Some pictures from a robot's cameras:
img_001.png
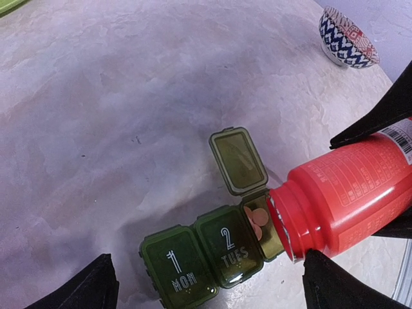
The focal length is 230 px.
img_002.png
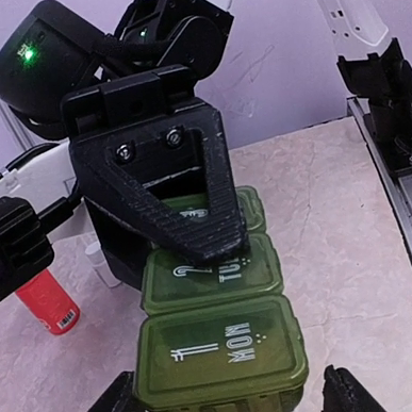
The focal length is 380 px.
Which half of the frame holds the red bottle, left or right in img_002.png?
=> left
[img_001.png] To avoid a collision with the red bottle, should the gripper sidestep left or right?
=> left
